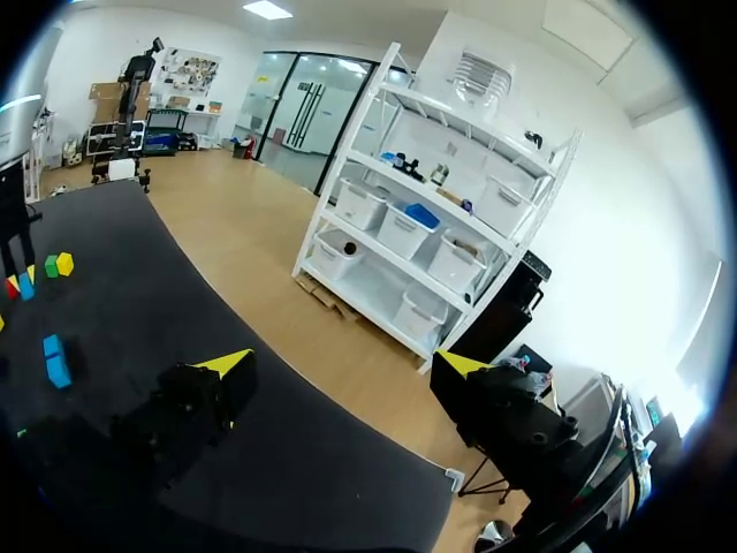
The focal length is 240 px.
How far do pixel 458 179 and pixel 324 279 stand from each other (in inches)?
45.49

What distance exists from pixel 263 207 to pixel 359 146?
150.8 cm

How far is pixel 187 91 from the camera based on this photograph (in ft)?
8.00

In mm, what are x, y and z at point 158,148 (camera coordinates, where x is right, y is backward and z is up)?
(-2852, -2415, 1767)

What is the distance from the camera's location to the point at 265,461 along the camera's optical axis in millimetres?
209

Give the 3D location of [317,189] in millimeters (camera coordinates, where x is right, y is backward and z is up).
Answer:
(-517, -3537, 1181)

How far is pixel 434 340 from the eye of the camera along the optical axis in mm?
1542

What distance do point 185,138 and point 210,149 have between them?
644 mm

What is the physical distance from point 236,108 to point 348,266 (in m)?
4.08

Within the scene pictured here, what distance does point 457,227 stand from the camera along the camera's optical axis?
5.011 ft

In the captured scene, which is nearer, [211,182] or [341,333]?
[341,333]

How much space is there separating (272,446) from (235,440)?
0.05 m

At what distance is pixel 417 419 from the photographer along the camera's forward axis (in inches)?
44.72

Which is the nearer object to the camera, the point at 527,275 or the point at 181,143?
the point at 527,275

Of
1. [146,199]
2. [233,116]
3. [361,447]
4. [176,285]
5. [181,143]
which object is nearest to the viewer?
[361,447]

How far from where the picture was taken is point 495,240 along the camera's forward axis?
1.04 meters

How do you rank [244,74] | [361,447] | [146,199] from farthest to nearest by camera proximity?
1. [244,74]
2. [146,199]
3. [361,447]

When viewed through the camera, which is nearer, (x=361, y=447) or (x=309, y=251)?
(x=361, y=447)

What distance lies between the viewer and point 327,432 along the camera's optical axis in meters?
0.28

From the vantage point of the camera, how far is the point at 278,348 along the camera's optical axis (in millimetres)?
1216

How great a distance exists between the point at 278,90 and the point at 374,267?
352.2cm

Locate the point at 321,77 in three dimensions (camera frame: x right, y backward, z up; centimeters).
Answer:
(-44.6, -283.5, 286.5)

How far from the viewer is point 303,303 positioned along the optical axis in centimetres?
158.5
